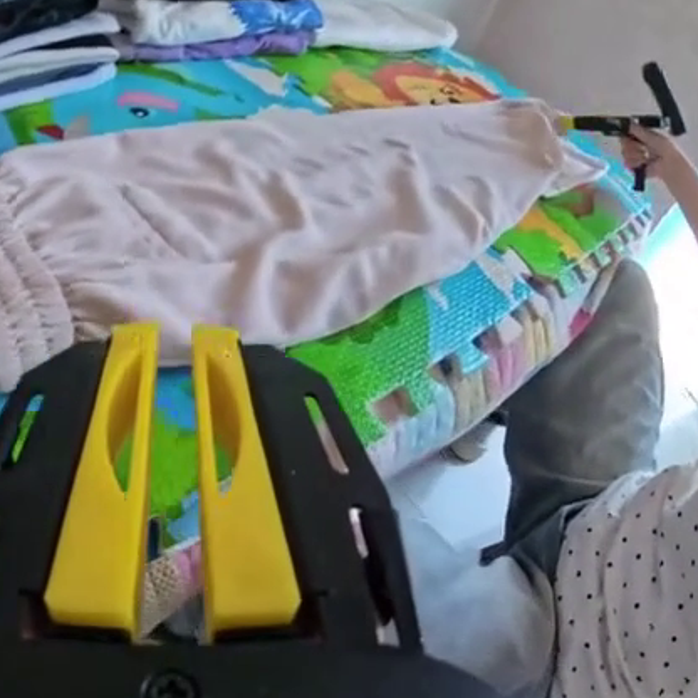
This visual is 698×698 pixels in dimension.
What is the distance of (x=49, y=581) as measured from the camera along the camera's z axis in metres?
0.06

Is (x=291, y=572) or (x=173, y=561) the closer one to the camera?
(x=291, y=572)

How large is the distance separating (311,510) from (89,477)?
1.52 inches

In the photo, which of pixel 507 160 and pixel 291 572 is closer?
pixel 291 572

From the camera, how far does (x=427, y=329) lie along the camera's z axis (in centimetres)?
50.1

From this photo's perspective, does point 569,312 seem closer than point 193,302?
No

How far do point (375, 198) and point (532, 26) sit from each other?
6.146 feet

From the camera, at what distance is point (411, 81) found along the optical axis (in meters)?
0.94

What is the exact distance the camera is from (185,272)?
1.179 feet

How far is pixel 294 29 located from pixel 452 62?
53.9cm

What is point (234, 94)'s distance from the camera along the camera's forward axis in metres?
0.66

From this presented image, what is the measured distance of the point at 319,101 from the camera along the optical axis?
736mm

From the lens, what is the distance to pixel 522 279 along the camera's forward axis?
2.020 ft

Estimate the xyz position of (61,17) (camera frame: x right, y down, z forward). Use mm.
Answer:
(-355, -460, 459)

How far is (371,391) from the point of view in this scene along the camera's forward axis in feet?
1.42

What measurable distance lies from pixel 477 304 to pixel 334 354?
210 millimetres

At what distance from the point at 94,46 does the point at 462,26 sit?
6.032 feet

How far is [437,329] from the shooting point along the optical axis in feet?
1.66

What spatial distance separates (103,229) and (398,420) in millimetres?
311

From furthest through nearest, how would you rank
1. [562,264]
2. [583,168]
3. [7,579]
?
[583,168] > [562,264] > [7,579]

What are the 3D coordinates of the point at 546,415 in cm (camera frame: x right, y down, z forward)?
(34.8, 11.3, 81.7)

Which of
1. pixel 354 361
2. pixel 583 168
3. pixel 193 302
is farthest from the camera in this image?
pixel 583 168

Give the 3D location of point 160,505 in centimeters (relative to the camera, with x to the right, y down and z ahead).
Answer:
(-12.2, 10.9, 29.4)
